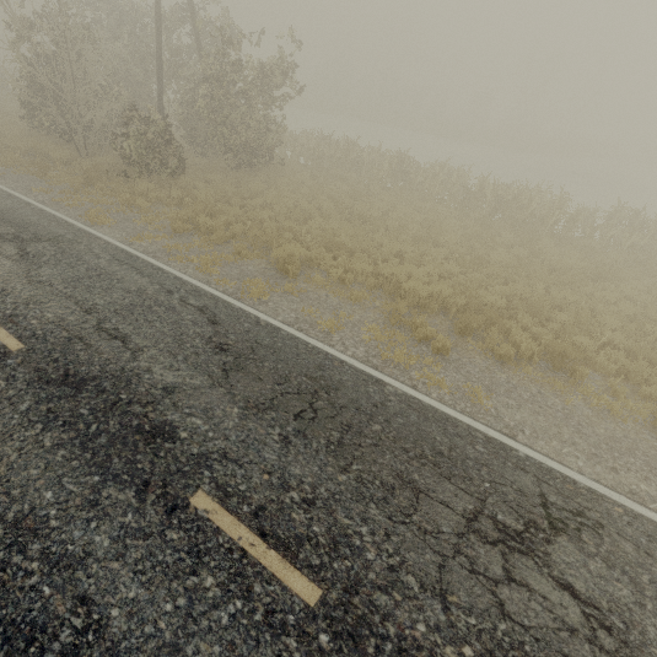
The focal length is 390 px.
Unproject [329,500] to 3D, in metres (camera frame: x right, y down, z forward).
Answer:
(0.01, 2.07, 4.80)

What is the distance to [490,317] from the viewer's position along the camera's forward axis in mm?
9075

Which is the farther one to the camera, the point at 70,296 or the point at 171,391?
the point at 70,296

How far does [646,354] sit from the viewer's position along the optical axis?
8.80m

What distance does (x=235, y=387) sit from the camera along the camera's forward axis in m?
6.20

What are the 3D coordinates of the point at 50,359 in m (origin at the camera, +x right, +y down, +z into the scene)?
(-4.36, 0.47, 6.12)

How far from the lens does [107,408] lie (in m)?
5.47

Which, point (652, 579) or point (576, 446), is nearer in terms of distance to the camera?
point (652, 579)

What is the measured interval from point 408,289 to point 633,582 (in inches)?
255

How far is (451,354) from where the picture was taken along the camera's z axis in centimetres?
825

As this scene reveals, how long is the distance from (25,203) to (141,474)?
438 inches

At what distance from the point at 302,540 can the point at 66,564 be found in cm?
233

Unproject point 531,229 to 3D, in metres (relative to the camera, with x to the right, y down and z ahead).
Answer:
(8.21, -4.06, 15.98)

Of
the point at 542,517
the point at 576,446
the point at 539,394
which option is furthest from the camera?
the point at 539,394

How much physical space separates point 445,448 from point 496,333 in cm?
366

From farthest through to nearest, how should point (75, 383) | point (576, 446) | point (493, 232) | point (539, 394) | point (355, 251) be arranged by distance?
point (493, 232) > point (355, 251) > point (539, 394) > point (576, 446) > point (75, 383)

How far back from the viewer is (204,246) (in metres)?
10.9

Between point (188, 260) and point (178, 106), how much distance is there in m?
12.2

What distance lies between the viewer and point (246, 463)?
506 centimetres

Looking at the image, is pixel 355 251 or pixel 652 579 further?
pixel 355 251

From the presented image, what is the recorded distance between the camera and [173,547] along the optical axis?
411cm
